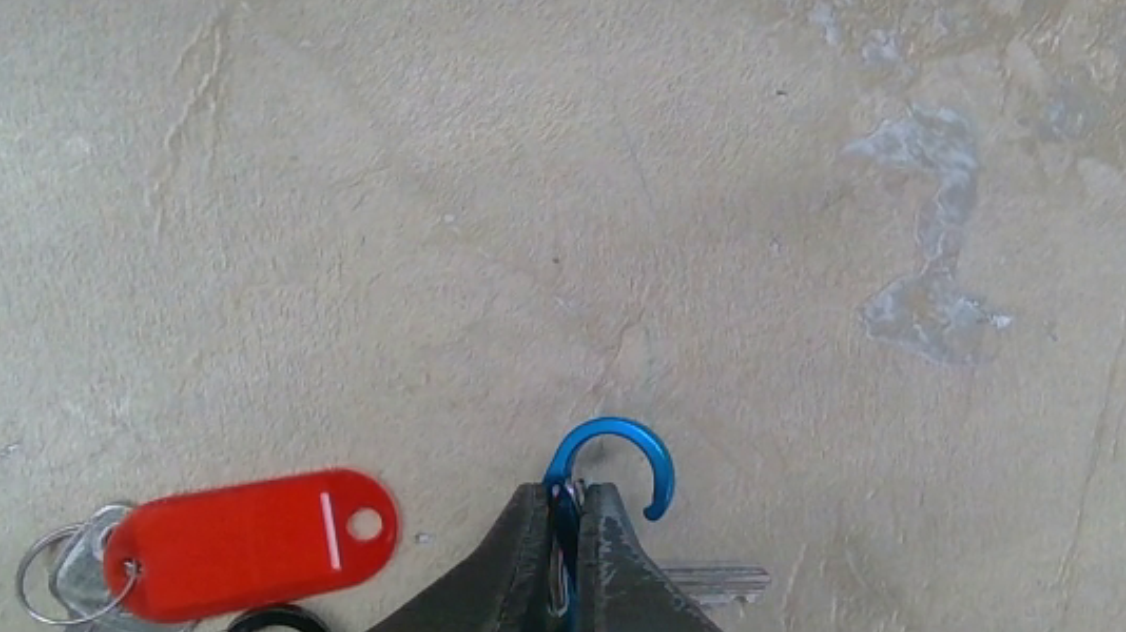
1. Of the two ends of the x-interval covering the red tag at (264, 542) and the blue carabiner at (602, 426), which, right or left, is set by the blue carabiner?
right
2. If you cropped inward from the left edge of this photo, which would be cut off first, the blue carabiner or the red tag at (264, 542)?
the red tag
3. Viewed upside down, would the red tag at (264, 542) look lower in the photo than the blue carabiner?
no
